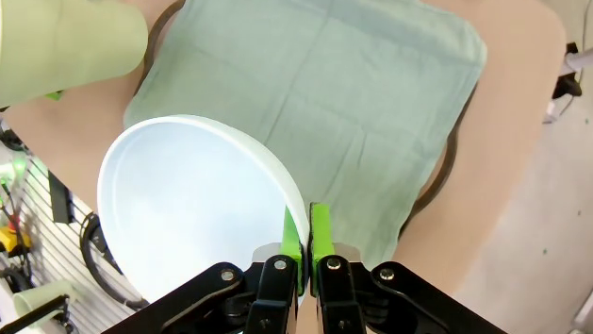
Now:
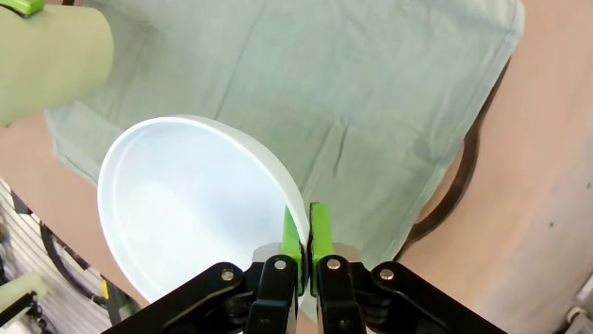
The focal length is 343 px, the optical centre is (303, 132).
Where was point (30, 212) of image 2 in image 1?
[71, 221]
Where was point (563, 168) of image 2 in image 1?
[525, 162]
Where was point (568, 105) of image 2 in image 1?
[526, 115]
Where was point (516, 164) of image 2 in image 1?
[488, 160]
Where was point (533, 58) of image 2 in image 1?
[496, 83]
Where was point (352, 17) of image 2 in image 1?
[369, 59]
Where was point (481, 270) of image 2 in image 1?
[469, 243]
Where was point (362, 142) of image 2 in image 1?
[377, 144]
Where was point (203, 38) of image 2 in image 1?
[264, 70]
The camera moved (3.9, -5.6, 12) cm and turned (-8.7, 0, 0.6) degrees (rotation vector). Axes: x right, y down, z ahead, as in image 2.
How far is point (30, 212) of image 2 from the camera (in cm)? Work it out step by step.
In image 1: (71, 221)
Lens distortion: too large to triangulate
Depth by eye ≈ 54.0 cm
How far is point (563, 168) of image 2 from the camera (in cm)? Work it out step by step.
In image 1: (525, 162)
Lens distortion: too large to triangulate
Depth by eye ≈ 26.4 cm
